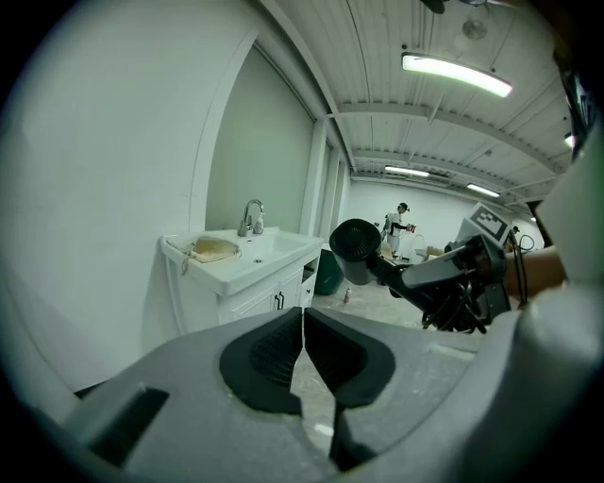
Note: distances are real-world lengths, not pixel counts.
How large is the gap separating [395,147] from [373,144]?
1.924 ft

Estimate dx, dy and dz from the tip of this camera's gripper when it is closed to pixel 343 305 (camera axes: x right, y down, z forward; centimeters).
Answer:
(49.1, 75.7, 149.7)

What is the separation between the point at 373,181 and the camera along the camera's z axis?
440.8 centimetres

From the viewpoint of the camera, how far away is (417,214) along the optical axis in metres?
4.001

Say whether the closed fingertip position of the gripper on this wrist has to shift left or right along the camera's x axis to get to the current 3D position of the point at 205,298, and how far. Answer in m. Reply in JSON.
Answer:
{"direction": "left", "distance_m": 0.327}

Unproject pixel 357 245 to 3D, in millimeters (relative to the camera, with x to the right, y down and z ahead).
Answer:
(72, 9, 182)

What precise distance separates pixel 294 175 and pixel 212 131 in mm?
1279

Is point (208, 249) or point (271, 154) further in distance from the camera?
point (271, 154)

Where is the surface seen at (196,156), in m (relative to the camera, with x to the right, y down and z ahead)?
(-0.551, -0.430, 0.580)

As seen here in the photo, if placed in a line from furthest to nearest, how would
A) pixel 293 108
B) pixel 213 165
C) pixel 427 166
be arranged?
pixel 427 166, pixel 293 108, pixel 213 165

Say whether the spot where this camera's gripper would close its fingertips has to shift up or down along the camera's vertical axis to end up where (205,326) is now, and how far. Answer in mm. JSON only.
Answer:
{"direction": "down", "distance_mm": 288}

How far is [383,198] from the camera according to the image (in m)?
4.342

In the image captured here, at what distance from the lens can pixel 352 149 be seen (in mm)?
3507

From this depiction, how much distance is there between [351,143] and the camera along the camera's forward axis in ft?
10.549

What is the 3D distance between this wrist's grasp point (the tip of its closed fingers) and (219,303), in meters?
0.387

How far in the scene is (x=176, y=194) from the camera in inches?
21.42

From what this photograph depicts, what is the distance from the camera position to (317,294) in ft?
5.834

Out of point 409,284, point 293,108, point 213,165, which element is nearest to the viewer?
point 409,284

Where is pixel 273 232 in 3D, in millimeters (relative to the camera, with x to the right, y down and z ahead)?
(-271, -56, 1287)

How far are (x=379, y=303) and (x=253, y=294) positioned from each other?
6.065 feet

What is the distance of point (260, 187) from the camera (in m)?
1.290

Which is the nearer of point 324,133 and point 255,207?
point 255,207

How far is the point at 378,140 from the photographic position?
274.9 centimetres

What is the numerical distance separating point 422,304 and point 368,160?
474.5cm

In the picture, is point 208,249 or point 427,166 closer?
point 208,249

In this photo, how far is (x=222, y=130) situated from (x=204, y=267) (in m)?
0.979

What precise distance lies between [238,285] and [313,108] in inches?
100.44
